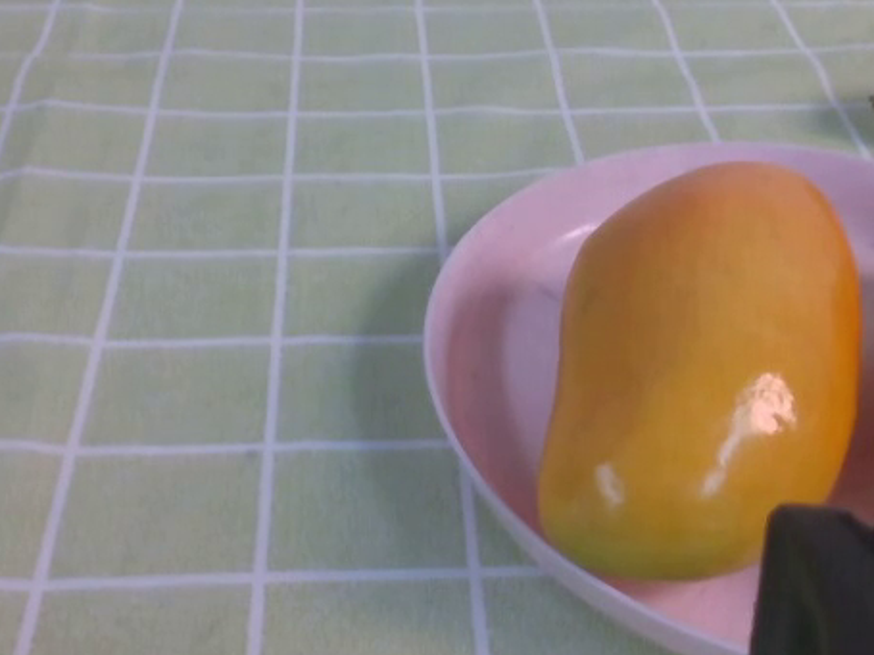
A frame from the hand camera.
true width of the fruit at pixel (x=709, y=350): 6.3 cm
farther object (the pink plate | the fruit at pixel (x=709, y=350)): The pink plate
